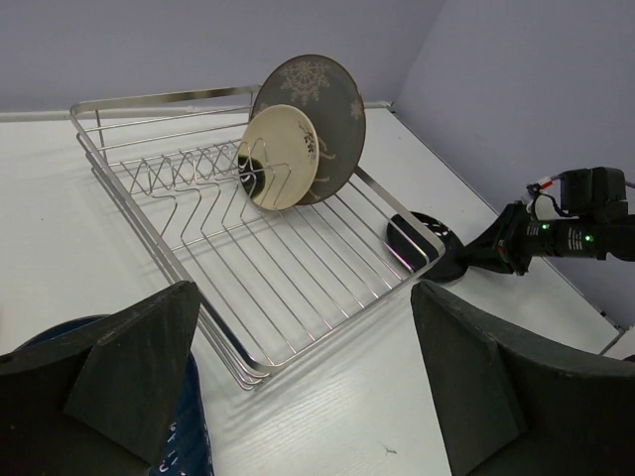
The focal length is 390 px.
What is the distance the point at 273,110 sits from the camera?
0.564m

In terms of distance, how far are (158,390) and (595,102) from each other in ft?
2.794

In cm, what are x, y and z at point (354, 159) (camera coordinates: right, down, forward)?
(4.6, -11.4, 52.4)

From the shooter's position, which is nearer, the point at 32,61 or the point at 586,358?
the point at 586,358

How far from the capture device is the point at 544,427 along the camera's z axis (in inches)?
2.53

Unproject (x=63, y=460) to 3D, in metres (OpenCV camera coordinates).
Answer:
(-0.049, 0.041, 0.073)

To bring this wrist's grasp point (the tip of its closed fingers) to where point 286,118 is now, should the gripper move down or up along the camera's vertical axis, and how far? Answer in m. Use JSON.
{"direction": "up", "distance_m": 0.196}

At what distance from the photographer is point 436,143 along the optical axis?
97.8 centimetres

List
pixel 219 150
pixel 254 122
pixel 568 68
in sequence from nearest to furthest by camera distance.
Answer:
pixel 254 122 → pixel 219 150 → pixel 568 68

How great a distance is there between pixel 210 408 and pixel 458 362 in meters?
0.348

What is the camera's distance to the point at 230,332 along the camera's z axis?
34.6cm

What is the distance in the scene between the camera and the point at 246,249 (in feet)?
1.766

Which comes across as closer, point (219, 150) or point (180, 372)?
point (180, 372)

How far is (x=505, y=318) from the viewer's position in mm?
617

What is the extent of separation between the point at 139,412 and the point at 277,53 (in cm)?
76.6

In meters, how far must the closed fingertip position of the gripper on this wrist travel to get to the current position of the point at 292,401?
0.312

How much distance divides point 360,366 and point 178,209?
0.327 meters

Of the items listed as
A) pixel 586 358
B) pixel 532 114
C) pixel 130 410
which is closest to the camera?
pixel 586 358

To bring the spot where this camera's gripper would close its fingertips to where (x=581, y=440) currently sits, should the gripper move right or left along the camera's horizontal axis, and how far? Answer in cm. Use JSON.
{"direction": "right", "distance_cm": 4.6}

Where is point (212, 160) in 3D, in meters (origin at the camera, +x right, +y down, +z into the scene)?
(-0.178, -0.138, 0.639)

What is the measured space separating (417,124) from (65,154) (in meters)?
0.794

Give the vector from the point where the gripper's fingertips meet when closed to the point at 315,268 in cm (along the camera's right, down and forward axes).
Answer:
(-0.2, 1.9, 40.6)

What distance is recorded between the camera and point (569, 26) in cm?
70.2

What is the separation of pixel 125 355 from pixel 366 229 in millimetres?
572

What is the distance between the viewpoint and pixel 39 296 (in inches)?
16.01

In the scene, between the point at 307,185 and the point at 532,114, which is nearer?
the point at 307,185

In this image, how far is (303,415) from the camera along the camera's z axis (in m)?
0.413
